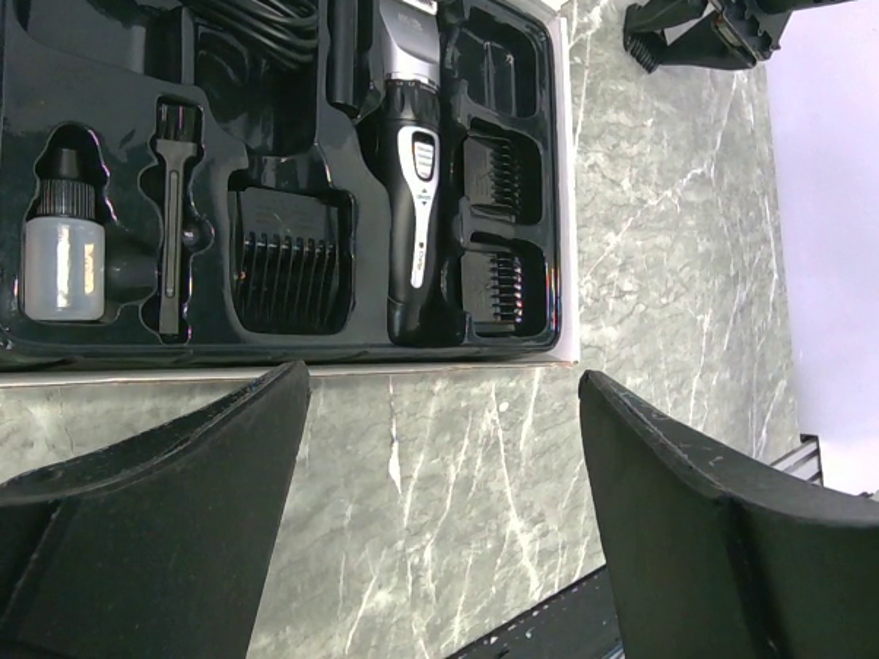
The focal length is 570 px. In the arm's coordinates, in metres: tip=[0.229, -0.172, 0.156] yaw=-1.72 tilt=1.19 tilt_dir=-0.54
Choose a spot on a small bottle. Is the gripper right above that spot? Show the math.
Small bottle: pixel (63, 256)
Spot straight below the gripper: (231, 385)
Error right in the picture: about -0.074 m
Error up in the picture: about 0.036 m
Picture right, in the arm's axes = (cos(yaw), sin(yaw)) = (cos(-1.72), sin(-1.72)) = (-0.149, -0.989)
Picture up, in the arm's axes = (-sin(yaw), cos(yaw)) = (0.989, -0.149)
Move = error right * picture right + error up * picture up = -0.074 * (-0.149, -0.989) + 0.036 * (0.989, -0.149) = (0.047, 0.068) m
Goal = tip + move = (0.229, -0.172) + (0.047, 0.068) = (0.276, -0.104) m
Distance to move = sqrt(0.047^2 + 0.068^2) = 0.083 m
Lined up (within 0.02 m)? 0.083 >= 0.02, so no
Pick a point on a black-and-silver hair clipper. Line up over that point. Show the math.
Black-and-silver hair clipper: pixel (411, 143)
Spot straight below the gripper: (231, 385)
Error right in the picture: about 0.055 m
Error up in the picture: about 0.113 m
Picture right, in the arm's axes = (cos(yaw), sin(yaw)) = (cos(-1.72), sin(-1.72)) = (-0.149, -0.989)
Picture up, in the arm's axes = (-sin(yaw), cos(yaw)) = (0.989, -0.149)
Move = error right * picture right + error up * picture up = 0.055 * (-0.149, -0.989) + 0.113 * (0.989, -0.149) = (0.104, -0.071) m
Goal = tip + move = (0.229, -0.172) + (0.104, -0.071) = (0.333, -0.243) m
Distance to move = sqrt(0.104^2 + (-0.071)^2) = 0.126 m
Lined up to begin with (within 0.02 m)? 0.126 >= 0.02, so no
